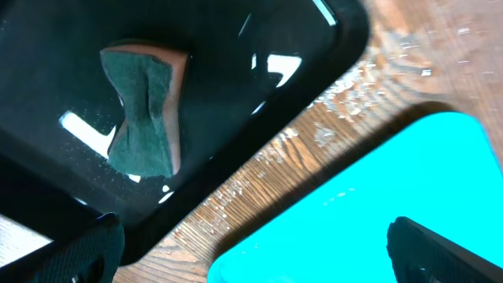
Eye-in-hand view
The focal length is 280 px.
- how far sideways is the green-and-brown sponge at pixel [141, 110] from the tool tip
- 76 mm left.
- How far is the green-and-brown sponge at pixel [141, 110] beyond where the jaws currently end, along the gripper axis?
- 98 mm.
